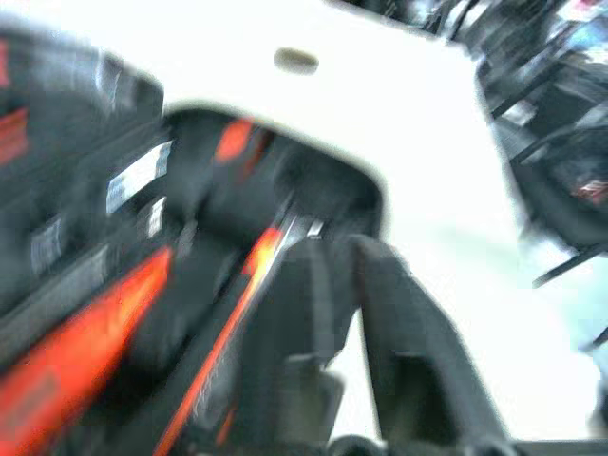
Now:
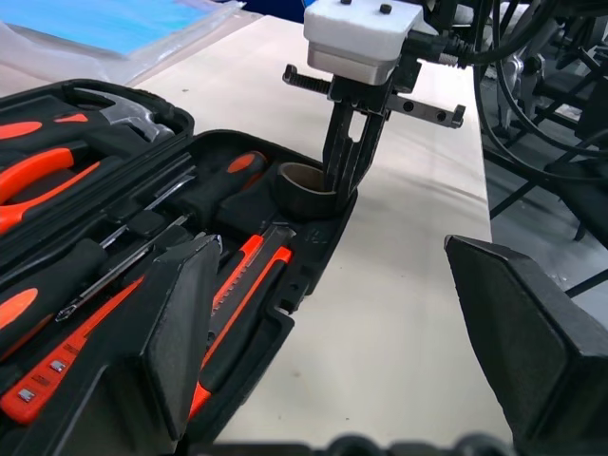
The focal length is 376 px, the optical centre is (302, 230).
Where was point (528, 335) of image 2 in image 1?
on the gripper
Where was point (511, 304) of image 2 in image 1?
on the gripper
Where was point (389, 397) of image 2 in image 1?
out of view
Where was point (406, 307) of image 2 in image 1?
hidden
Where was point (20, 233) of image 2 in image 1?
out of view
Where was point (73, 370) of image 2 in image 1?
on the gripper
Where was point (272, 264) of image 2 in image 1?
hidden
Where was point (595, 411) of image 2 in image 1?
on the gripper
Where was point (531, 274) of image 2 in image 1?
on the gripper
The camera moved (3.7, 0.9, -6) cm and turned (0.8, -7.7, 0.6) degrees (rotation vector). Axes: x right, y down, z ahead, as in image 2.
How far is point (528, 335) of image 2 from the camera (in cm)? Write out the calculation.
Match in image 1: it moves with the camera, so can't triangulate
Depth ≈ 6.7 cm
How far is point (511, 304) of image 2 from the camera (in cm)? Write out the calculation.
Match in image 1: it moves with the camera, so can't triangulate
Depth ≈ 7.2 cm
